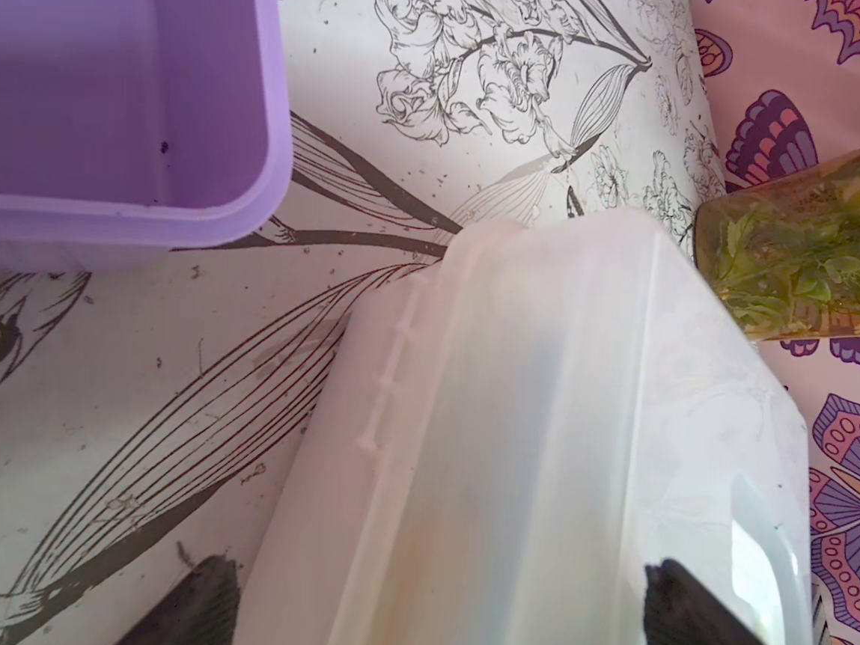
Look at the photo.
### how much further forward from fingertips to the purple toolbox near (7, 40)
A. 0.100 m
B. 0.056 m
A. 0.100 m

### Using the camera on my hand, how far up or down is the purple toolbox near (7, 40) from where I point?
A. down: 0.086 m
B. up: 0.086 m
B. up: 0.086 m

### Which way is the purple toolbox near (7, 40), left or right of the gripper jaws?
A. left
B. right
A. left

